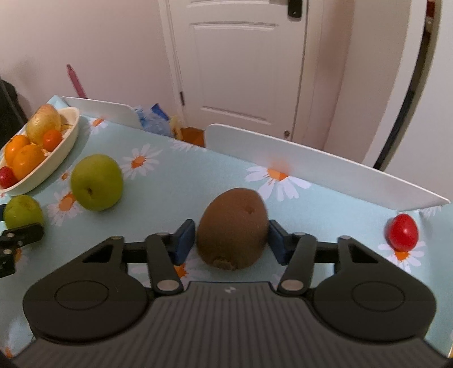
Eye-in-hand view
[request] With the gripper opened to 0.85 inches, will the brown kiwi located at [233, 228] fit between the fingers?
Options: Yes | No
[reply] No
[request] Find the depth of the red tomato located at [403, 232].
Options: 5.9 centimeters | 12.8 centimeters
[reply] 12.8 centimeters
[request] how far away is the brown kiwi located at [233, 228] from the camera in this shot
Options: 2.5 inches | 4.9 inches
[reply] 4.9 inches
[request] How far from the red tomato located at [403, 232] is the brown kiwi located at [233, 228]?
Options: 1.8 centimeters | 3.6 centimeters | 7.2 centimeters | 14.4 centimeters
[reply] 14.4 centimeters
